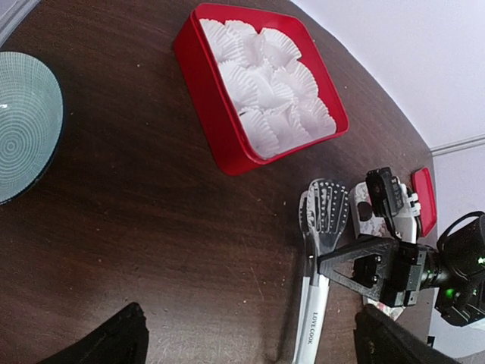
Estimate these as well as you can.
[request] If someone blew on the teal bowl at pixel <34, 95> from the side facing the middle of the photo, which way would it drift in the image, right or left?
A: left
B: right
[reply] A: left
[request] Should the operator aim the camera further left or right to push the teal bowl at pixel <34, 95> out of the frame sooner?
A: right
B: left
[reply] A: right
